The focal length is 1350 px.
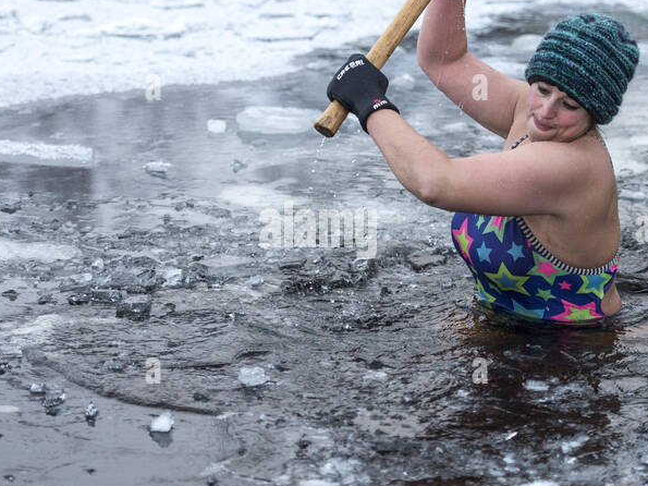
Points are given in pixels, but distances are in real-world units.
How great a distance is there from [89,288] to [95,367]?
1.76 ft

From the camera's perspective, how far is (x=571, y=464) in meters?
3.02

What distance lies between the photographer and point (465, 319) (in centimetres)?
380

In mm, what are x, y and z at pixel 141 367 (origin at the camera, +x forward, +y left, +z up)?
(3459, 469, -319)

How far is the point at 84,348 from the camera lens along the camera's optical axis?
3.55m

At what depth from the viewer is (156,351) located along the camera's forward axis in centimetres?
356

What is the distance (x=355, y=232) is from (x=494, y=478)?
1.65 m

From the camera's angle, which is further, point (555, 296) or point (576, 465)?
point (555, 296)

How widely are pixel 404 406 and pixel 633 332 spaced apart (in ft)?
2.67

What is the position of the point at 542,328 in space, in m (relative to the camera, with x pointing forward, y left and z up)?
(3.71, -0.60, -0.23)

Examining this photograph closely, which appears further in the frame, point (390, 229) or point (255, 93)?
point (255, 93)

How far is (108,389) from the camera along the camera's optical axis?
333 cm

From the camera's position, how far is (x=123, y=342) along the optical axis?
11.8 feet

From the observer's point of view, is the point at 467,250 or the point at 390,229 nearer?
the point at 467,250

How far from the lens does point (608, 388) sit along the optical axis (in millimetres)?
3396

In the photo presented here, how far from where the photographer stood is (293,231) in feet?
14.6

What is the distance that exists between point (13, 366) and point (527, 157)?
1392mm

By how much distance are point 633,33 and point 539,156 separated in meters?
4.11

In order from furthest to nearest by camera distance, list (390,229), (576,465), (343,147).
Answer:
1. (343,147)
2. (390,229)
3. (576,465)

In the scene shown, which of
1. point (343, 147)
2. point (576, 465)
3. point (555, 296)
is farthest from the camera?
point (343, 147)

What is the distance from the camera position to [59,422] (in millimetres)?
3172

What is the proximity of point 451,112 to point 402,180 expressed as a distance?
269cm

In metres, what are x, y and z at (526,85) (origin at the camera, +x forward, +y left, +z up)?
(3.74, -0.56, 0.43)
